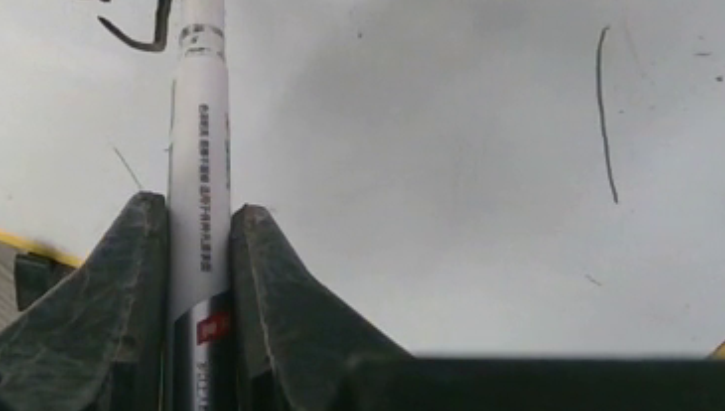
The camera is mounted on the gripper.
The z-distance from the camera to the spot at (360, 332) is 9.2 cm.
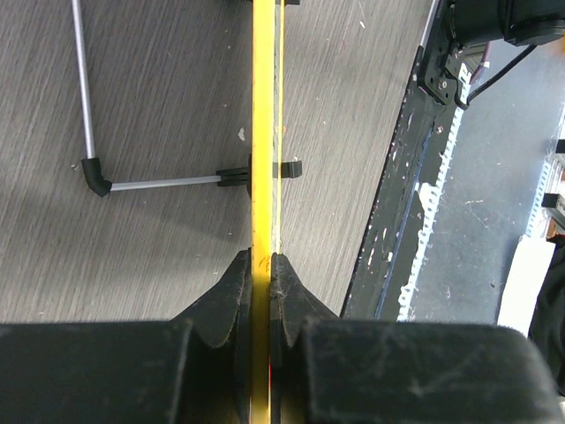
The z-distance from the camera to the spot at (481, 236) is 62.8 cm.
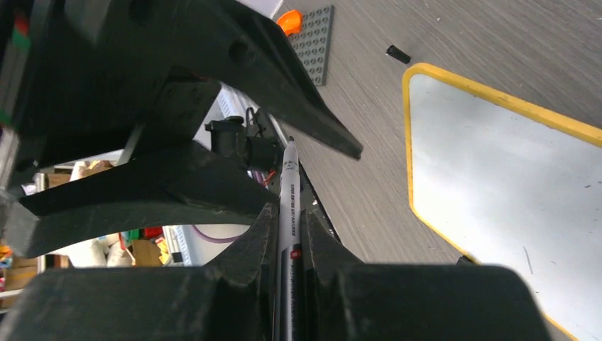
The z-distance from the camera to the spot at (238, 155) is 48.3 cm.
